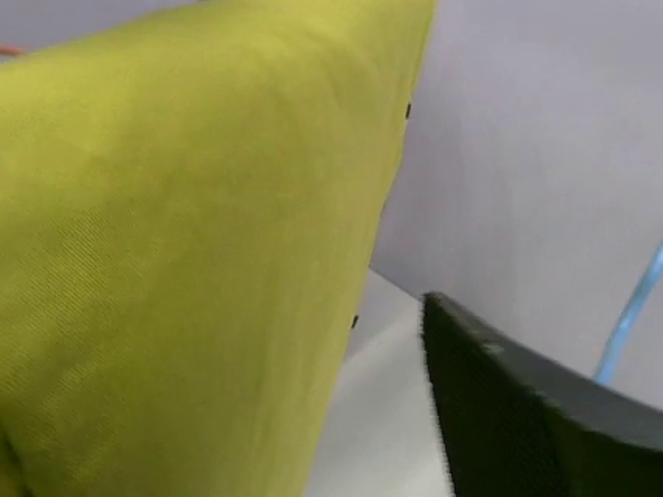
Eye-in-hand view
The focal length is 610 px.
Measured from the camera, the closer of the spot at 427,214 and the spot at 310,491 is the spot at 310,491.
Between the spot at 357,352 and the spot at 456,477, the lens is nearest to the spot at 456,477.
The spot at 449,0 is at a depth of 24.1 inches.
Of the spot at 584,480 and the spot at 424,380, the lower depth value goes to the spot at 584,480.
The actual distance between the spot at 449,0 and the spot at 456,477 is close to 23.1 inches.
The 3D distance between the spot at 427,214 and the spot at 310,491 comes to 13.7 inches.
